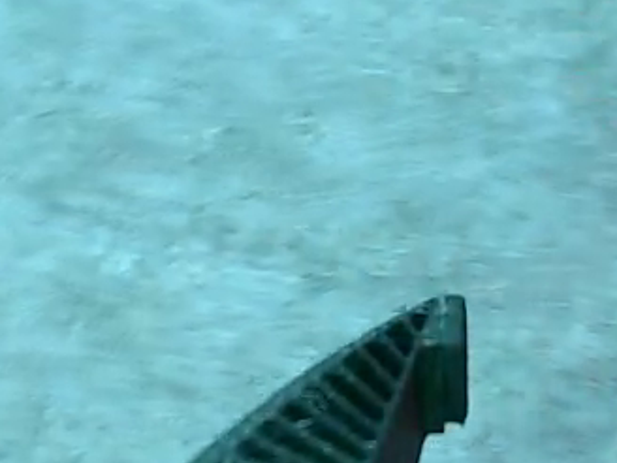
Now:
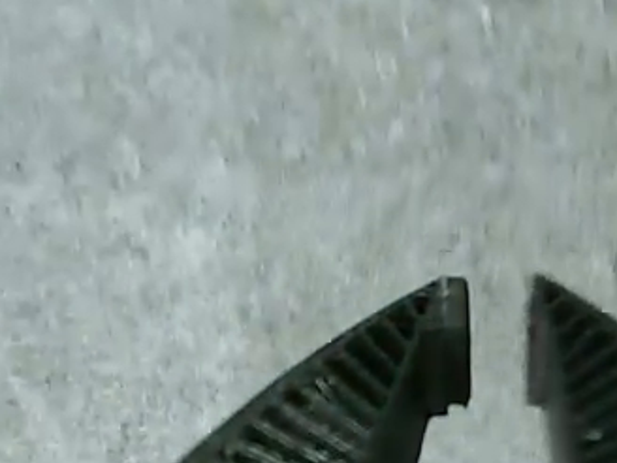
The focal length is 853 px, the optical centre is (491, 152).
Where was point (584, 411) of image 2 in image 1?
on the gripper
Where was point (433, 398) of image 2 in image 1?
on the gripper
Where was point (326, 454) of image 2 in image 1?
on the gripper
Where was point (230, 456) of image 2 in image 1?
on the gripper
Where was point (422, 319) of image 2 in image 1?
on the gripper
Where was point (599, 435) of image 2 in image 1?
on the gripper
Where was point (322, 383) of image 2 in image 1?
on the gripper
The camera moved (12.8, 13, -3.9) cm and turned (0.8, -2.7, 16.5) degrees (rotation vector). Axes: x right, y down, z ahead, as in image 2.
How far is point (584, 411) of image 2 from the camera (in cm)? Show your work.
Match in image 1: it moves with the camera, so can't triangulate
Depth by eye ≈ 10.0 cm
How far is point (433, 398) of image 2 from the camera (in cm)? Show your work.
Match in image 1: it moves with the camera, so can't triangulate
Depth by eye ≈ 12.2 cm
